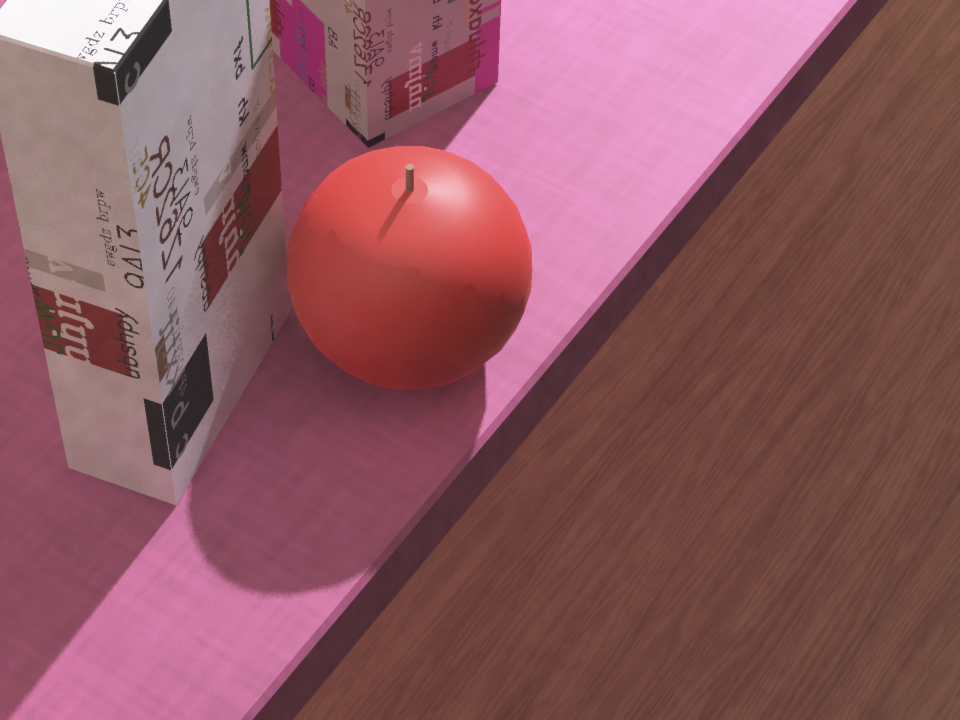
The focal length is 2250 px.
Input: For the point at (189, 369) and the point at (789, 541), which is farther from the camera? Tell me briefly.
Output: The farther one is the point at (789, 541).
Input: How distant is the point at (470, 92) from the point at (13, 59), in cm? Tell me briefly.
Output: It's about 27.4 centimetres.
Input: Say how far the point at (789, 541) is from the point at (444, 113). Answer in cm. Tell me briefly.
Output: 91.7 centimetres or so.
